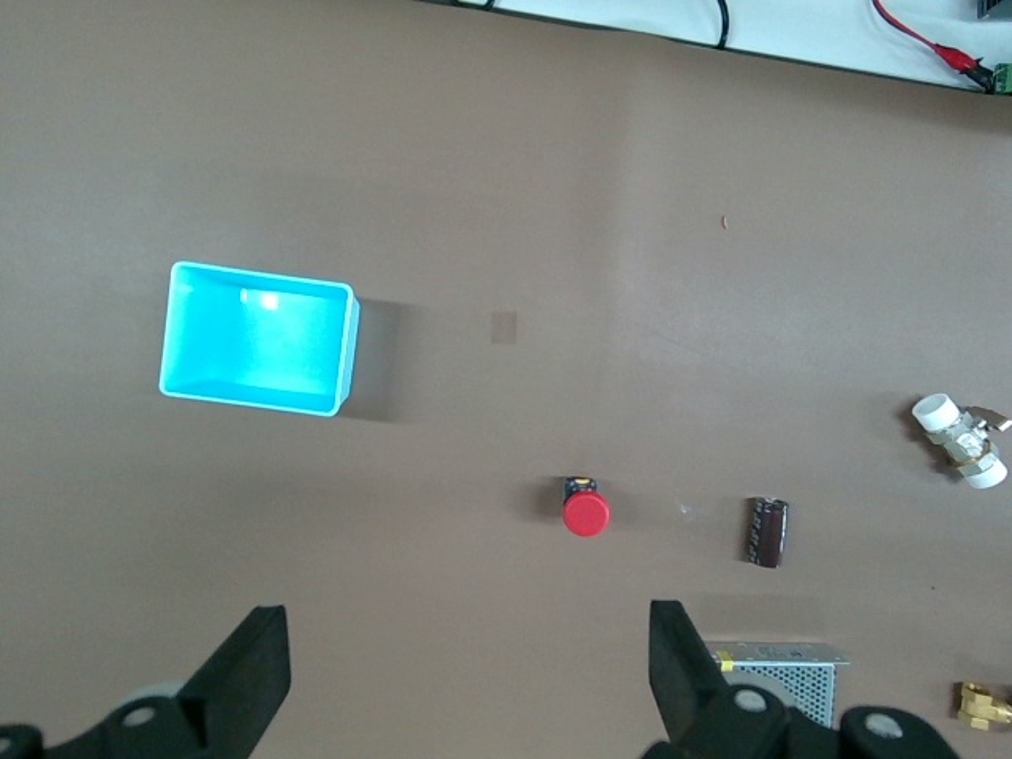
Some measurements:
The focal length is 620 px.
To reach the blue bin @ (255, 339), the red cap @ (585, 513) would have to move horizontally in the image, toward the left.
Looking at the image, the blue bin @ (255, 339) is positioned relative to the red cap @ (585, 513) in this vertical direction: up.
